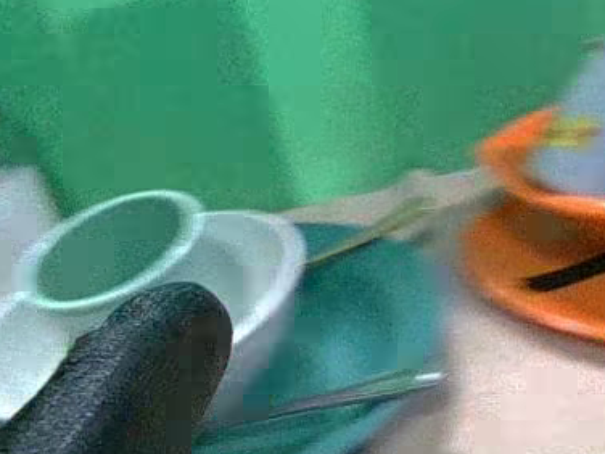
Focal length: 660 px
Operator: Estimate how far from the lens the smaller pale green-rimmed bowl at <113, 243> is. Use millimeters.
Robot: 316 mm
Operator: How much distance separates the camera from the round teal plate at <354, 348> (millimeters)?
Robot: 313 mm
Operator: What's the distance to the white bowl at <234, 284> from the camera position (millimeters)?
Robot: 315 mm
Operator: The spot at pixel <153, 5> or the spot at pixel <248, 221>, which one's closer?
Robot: The spot at pixel <248, 221>
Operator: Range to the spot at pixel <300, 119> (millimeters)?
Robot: 485 mm
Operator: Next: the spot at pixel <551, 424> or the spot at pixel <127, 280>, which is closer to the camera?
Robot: The spot at pixel <551, 424>
